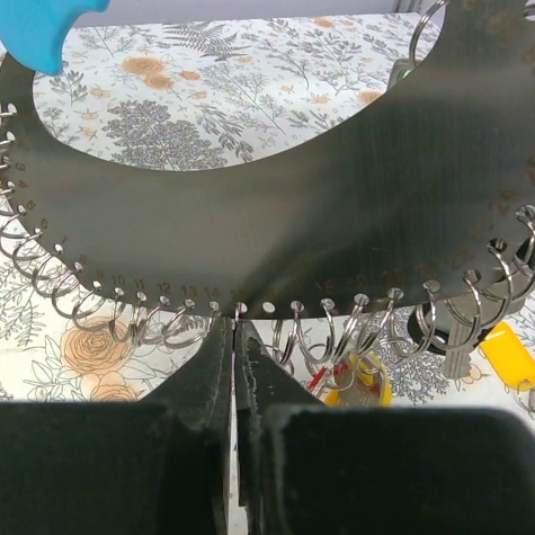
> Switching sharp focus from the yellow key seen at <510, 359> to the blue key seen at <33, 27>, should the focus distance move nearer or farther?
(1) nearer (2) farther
(1) nearer
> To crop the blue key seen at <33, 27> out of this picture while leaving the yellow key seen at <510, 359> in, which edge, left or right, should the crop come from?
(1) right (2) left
(2) left
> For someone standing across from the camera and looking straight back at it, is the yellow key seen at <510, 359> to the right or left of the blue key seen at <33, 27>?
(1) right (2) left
(2) left
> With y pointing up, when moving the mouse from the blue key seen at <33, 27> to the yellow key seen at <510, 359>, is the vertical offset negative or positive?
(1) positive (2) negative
(2) negative
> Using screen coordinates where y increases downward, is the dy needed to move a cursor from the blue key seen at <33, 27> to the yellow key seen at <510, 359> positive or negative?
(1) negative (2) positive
(2) positive
